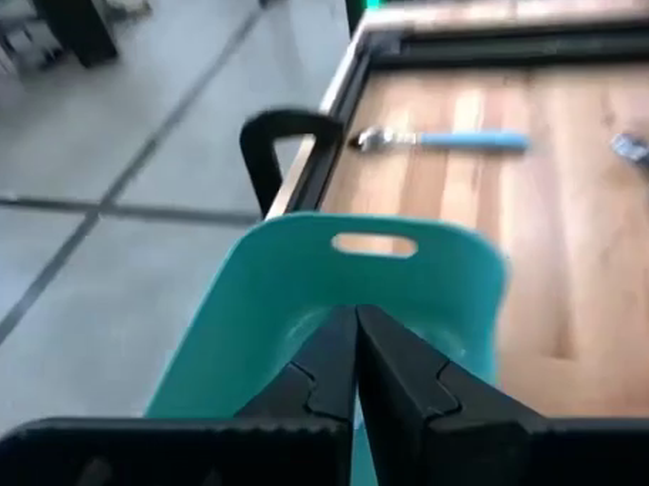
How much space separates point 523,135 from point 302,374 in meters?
0.380

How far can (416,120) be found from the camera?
1.465ft

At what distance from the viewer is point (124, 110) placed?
241.6cm

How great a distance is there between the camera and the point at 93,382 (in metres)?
1.294

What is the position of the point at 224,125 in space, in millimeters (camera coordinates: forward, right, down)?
(2129, -465, -542)

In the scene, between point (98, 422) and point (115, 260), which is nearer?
point (98, 422)

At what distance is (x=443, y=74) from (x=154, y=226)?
4.753ft

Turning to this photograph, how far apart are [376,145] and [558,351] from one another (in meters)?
0.239

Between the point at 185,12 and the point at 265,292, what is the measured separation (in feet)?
11.670

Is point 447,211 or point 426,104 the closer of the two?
point 447,211

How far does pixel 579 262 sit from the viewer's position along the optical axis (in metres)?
0.306

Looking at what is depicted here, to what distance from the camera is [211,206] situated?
1743 mm

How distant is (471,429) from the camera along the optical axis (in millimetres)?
49

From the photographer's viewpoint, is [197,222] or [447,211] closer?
[447,211]

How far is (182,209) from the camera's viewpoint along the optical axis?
176.5 cm

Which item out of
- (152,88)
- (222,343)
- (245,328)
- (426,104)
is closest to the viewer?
(222,343)

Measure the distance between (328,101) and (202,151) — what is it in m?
1.657

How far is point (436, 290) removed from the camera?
0.270 meters

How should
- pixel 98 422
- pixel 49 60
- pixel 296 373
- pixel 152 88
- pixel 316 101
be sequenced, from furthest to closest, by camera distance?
pixel 49 60 > pixel 152 88 > pixel 316 101 > pixel 296 373 > pixel 98 422

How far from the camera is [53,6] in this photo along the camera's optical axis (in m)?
2.619

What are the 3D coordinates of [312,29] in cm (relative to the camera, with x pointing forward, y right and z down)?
(270.5, -7.2, -125.6)

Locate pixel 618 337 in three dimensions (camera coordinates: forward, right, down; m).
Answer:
(0.267, 0.170, 0.055)

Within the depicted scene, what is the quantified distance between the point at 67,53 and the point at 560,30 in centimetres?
348.3
